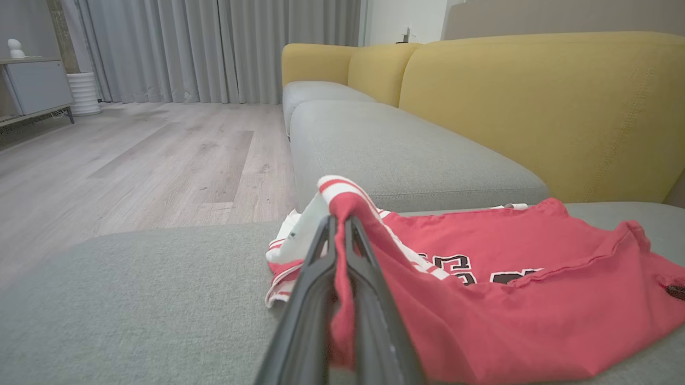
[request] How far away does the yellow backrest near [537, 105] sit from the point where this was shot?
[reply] 706 mm, roughly.
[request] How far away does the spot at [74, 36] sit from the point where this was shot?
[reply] 2476 mm, roughly.
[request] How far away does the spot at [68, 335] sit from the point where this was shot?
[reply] 180 mm, roughly.
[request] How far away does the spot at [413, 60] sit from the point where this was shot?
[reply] 1391 mm, roughly.
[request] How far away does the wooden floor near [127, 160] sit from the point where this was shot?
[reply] 1443 mm, roughly.
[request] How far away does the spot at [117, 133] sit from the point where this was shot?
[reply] 1890 mm, roughly.
